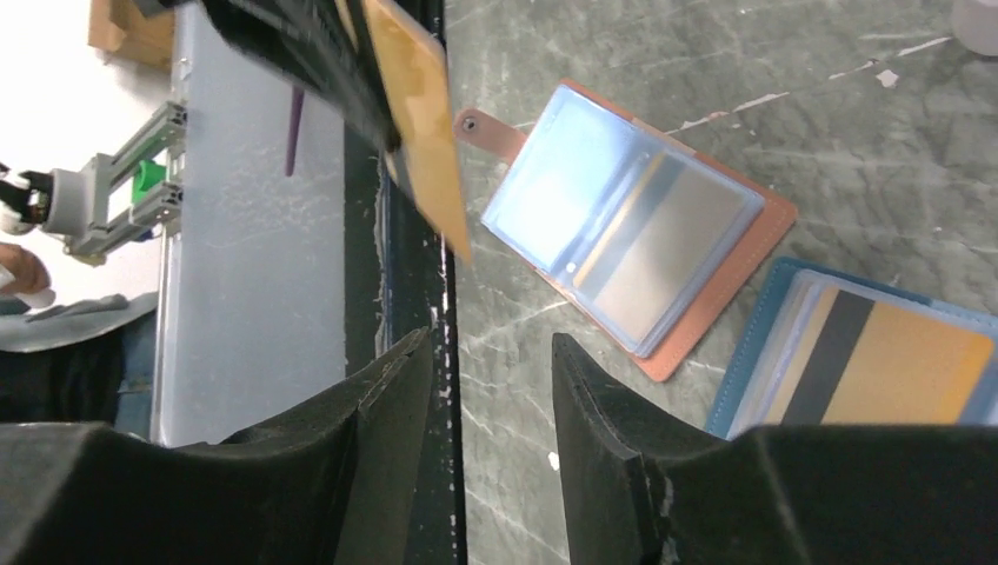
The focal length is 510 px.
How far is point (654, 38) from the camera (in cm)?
28.2
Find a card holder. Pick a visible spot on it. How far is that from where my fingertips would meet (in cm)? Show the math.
Where the fingertips would meet: pixel (488, 344), depth ≈ 14.9 cm
Card holder: pixel (621, 211), depth ≈ 26.9 cm
Ahead = object depth − fingertip depth = 26.9 − 14.9 = 12.0 cm
Right of the fingertips ≈ 6.6 cm
Down from the fingertips ≈ -5.5 cm
Distance = √(ahead² + right² + down²) = √(12.0² + 6.6² + (-5.5)²) = 14.8 cm
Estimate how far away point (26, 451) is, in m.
0.032
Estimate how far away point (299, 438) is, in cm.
7.2
